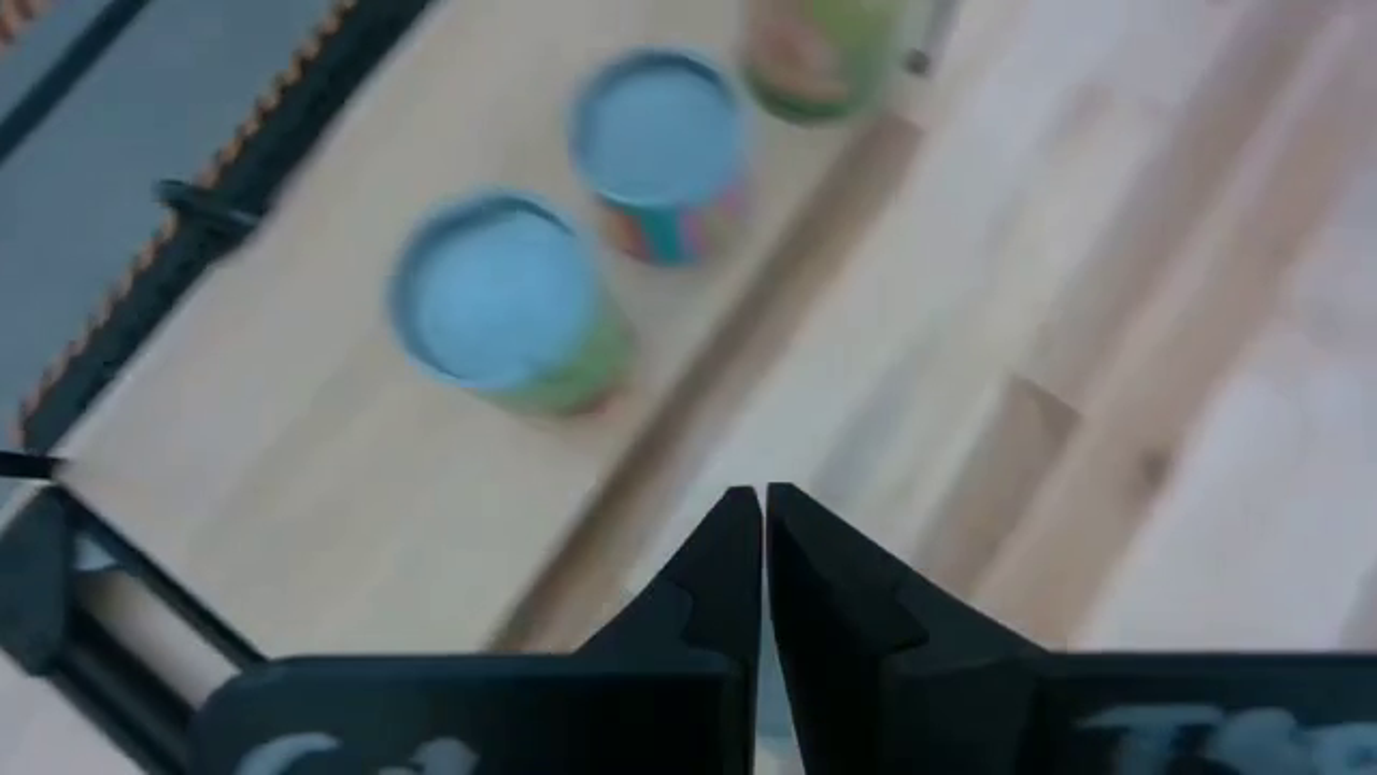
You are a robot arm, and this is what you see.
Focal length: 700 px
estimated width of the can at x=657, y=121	6.2 centimetres.
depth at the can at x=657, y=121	25.5 centimetres.
